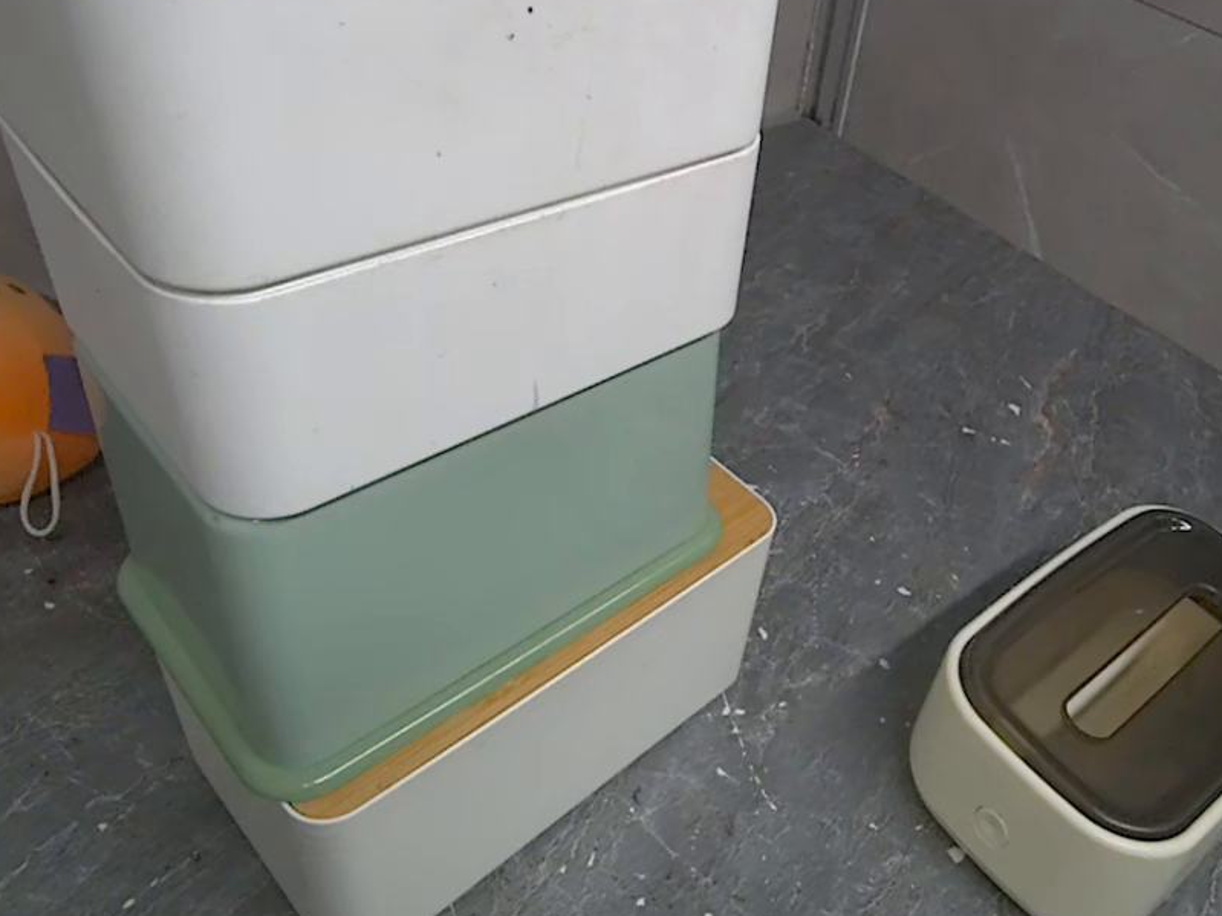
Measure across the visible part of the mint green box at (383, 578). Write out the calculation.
Physical size ≈ 20.3 cm
Endpoints: (122, 600), (709, 551)
Apparent size = √((709 − 122)² + (600 − 551)²) = 589 px
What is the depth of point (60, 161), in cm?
22.4
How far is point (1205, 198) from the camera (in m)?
0.805
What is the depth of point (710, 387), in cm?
36.5
